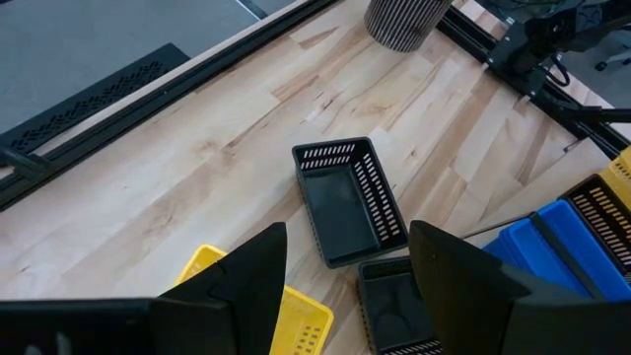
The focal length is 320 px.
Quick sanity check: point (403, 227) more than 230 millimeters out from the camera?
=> Yes.
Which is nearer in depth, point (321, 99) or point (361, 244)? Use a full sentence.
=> Of point (321, 99) and point (361, 244), nearest the camera position is point (361, 244).
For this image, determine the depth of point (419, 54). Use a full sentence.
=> The camera is separated from point (419, 54) by 630 millimeters.
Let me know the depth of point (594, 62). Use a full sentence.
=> From the lens, point (594, 62) is about 2376 millimeters away.
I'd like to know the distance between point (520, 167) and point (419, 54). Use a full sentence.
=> The real-world distance between point (520, 167) and point (419, 54) is approximately 284 millimeters.
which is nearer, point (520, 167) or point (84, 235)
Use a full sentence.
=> Of point (520, 167) and point (84, 235), nearest the camera position is point (84, 235).
